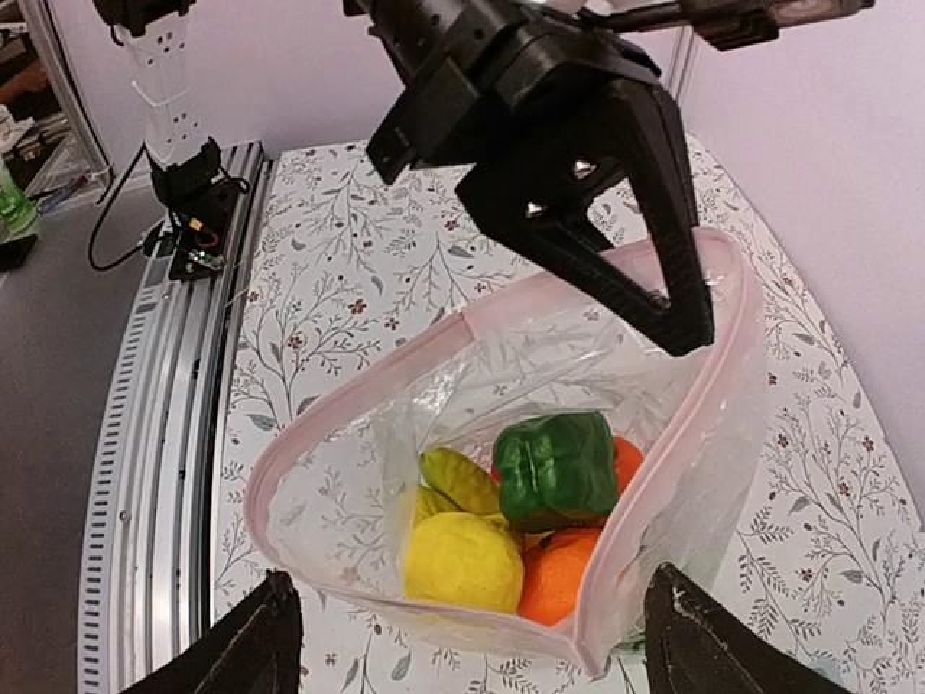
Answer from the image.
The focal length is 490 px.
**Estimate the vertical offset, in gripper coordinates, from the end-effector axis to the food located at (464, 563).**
0.119 meters down.

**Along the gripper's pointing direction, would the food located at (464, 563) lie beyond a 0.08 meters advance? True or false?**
True.

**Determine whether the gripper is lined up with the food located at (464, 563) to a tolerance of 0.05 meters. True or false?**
False.

